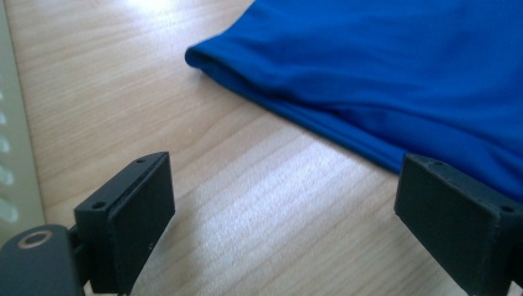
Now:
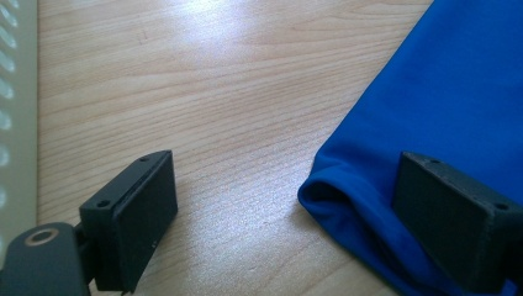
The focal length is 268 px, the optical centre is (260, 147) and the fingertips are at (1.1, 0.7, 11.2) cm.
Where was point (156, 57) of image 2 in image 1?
[107, 14]
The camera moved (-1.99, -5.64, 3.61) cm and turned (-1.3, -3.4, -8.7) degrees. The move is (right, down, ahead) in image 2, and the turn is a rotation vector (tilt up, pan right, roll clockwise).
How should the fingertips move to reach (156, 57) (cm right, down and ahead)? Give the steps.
Same point in image 1: (107, 14)
Lens distortion: small
With the camera's turn undone = (107, 14) rotated by (1.3, 3.4, 8.7) degrees = (147, -10)
Parallax in y = -10 − 57 = -67 px
Pixels from centre = -10 − 147 = -157 px
Depth = (focal length × move down − pixels from centre × move ahead) ÷ parallax = (268 × (-5.64) − (-157) × 3.61) ÷ (-67) = (-1511.52 − (-566.77)) ÷ (-67) = -944.75 ÷ (-67) = 14.1 cm
Right of the camera = (x − centre x) × depth ÷ focal length = (156 − 260) × 14.1 ÷ 268 = -5.5 cm
Down from the camera = (y − centre y) × depth ÷ focal length = (57 − 147) × 14.1 ÷ 268 = -4.7 cm
Offset = (right, down, depth) − fingertips = (-5.5, -4.7, 14.1) − (1.1, 0.7, 11.2) = (-6.6, -5.4, 2.9) cm
Is that point where the fingertips would close? no
